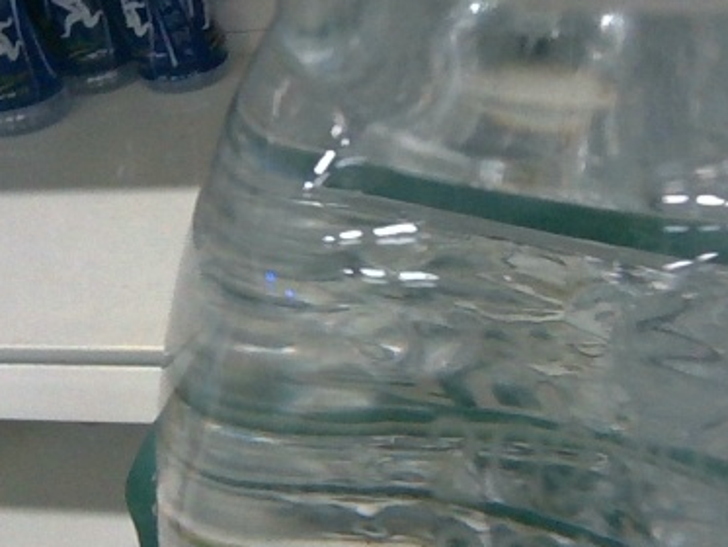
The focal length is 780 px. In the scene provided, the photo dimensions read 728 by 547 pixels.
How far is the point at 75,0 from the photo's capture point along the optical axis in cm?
54.6

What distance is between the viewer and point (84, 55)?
0.568m

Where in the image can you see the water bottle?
(514, 336)

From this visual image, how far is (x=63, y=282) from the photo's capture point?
39.9 centimetres

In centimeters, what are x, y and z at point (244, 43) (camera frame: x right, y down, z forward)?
(-9.3, -17.9, 60.0)

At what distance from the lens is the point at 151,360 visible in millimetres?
348

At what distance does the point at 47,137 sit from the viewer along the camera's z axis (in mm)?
537

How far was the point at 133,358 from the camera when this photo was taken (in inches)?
13.80

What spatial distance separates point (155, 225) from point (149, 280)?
0.052m

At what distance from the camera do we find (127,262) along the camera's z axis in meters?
0.405

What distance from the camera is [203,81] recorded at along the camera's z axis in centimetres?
57.0

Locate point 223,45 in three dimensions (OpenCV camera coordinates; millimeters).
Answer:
(-105, -170, 576)
